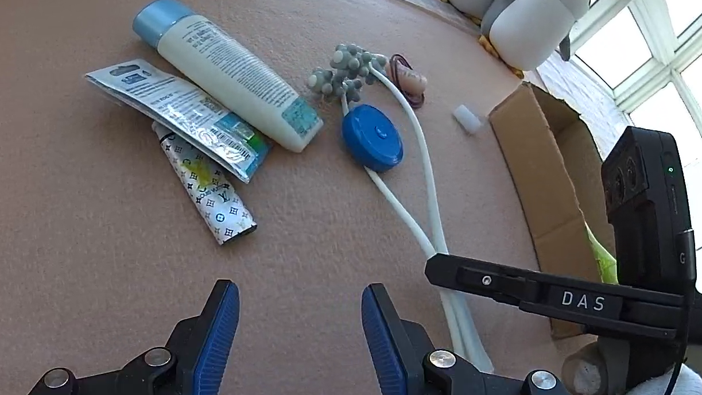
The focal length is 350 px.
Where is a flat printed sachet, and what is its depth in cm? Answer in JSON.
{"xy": [178, 109], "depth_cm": 17.7}
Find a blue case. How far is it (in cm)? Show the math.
Location: (372, 138)
Edge pixels: (350, 109), (392, 168)
Apparent span = sqrt((392 - 350)**2 + (168 - 109)**2) = 72 px
Physical span ~ 5.0 cm
Depth = focal length * physical span / apparent span = 350 * 5.0 / 72 = 24.3 cm
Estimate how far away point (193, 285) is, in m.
0.165
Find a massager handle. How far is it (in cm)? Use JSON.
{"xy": [430, 182], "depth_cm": 24.9}
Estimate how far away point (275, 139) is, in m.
0.210
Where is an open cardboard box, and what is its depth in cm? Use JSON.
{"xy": [551, 173], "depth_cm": 27.0}
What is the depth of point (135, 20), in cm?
19.6
